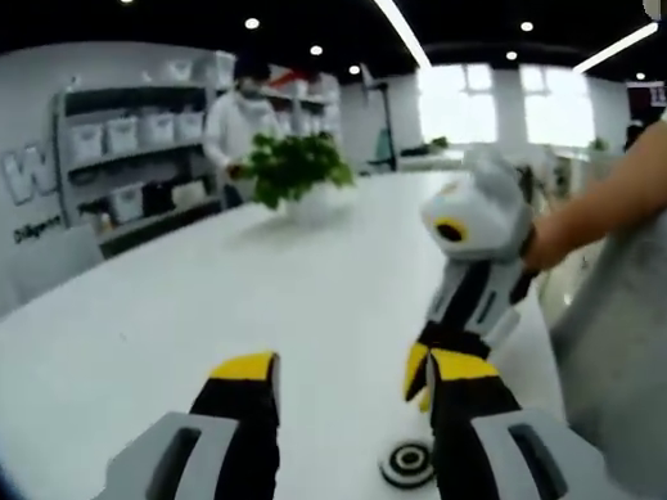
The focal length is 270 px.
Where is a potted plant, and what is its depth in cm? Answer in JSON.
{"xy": [293, 169], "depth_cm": 76.0}
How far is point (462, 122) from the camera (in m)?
4.317
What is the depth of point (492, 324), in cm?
15.9
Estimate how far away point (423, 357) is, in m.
0.190
